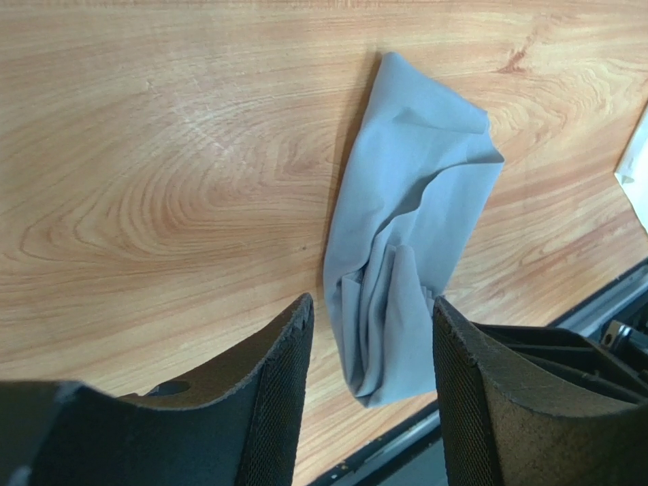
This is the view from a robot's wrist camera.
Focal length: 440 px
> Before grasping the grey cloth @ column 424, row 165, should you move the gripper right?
yes
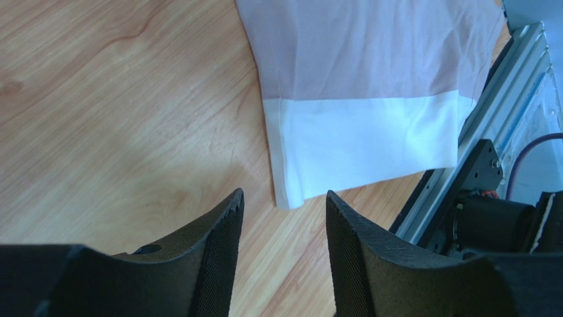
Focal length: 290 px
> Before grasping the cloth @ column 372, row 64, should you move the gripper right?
yes
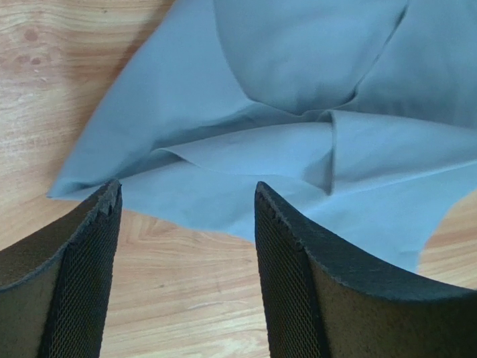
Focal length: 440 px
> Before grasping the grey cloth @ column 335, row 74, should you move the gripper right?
yes
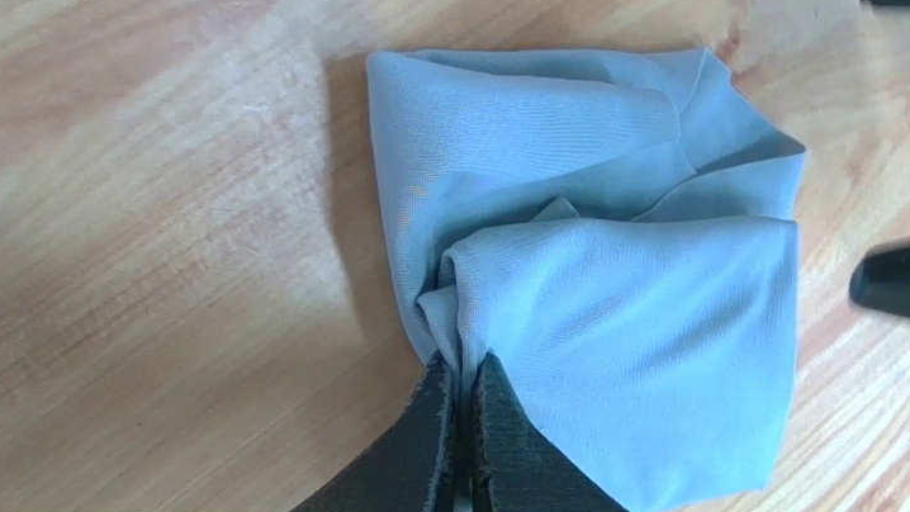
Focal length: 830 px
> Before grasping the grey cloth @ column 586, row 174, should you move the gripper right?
yes
